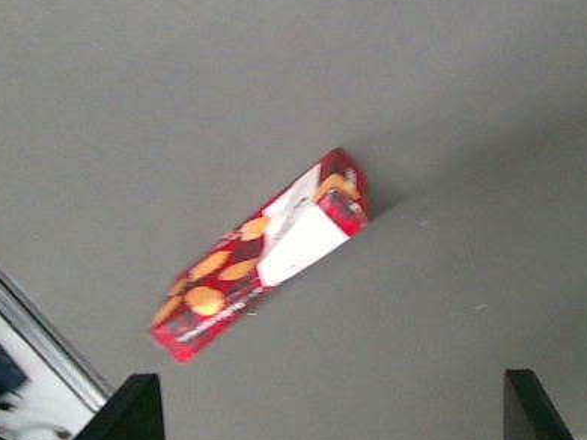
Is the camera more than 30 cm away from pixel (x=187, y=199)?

Yes

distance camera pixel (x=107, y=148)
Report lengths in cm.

56.7 cm

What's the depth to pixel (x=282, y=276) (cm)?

48.2 cm

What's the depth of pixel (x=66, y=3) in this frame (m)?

0.518 m

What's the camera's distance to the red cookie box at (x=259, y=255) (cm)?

51.4 cm

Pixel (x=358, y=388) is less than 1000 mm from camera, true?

Yes

